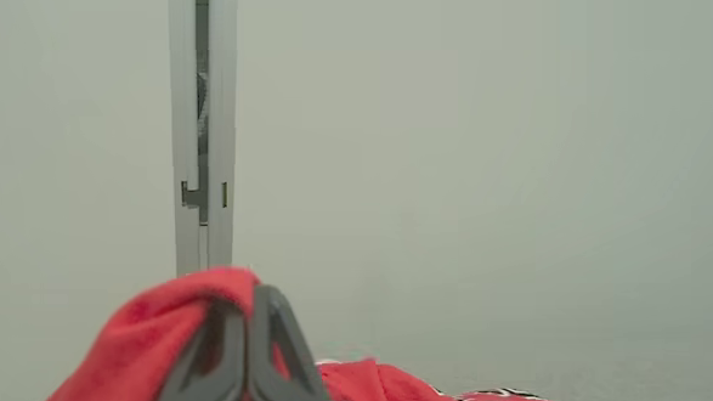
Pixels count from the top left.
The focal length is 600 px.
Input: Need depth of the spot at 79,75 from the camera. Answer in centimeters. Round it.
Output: It's about 72 centimeters away.
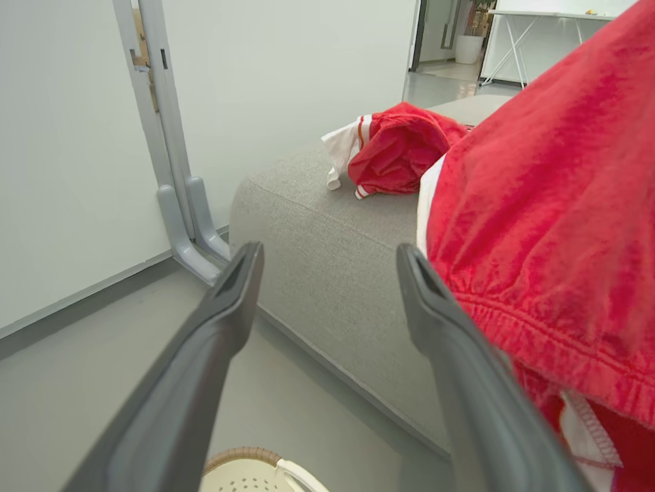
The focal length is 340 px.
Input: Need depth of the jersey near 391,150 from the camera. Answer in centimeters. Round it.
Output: It's about 39 centimeters away.
